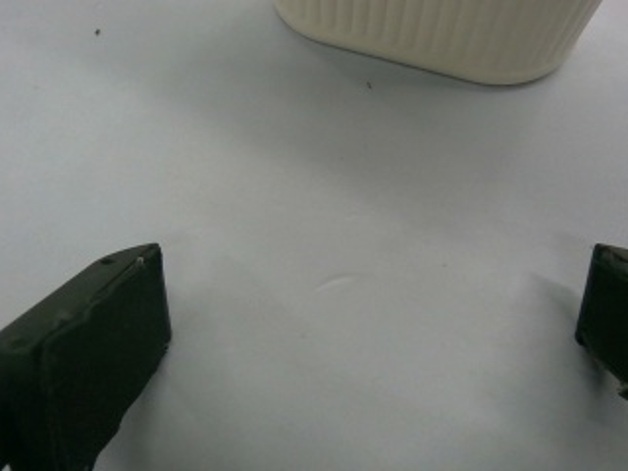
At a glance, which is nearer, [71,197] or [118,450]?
[118,450]

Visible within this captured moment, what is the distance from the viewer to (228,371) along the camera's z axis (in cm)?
9.4

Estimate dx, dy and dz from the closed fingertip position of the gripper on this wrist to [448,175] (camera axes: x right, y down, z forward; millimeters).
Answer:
(22, -23, 1)

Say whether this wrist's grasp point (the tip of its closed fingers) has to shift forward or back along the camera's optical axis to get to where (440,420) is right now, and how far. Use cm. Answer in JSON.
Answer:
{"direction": "back", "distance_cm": 2.4}

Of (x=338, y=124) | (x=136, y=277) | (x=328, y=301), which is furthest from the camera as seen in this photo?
(x=338, y=124)

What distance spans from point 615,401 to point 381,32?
109 mm

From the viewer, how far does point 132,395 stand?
0.241ft

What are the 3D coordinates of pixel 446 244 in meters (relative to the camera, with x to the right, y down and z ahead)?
(0.033, 0.002, 0.105)

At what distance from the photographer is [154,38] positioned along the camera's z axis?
140mm

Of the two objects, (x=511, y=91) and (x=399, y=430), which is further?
(x=511, y=91)

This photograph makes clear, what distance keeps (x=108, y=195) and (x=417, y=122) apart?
0.09 m

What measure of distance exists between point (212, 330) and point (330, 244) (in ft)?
0.11

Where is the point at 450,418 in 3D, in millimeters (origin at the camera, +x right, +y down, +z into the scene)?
(29, 39, 88)

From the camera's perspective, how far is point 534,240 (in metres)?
0.10

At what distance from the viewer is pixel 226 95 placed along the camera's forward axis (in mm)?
128

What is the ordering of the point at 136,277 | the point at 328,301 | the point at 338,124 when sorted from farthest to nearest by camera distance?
1. the point at 338,124
2. the point at 328,301
3. the point at 136,277

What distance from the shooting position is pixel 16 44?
0.463ft

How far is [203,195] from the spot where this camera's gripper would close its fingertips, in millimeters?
47

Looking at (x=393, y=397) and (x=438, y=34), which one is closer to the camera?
(x=393, y=397)

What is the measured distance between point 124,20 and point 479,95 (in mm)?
118

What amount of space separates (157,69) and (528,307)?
0.411 ft

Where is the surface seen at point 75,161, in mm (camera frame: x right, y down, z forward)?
(-66, -20, 120)

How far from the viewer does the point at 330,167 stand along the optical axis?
4.56 inches

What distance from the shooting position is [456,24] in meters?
0.11

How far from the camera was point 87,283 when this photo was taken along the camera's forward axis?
70 millimetres

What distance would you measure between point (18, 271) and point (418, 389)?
9.9cm

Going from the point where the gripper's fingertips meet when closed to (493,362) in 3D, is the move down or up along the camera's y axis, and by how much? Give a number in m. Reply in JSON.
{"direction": "down", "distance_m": 0.022}
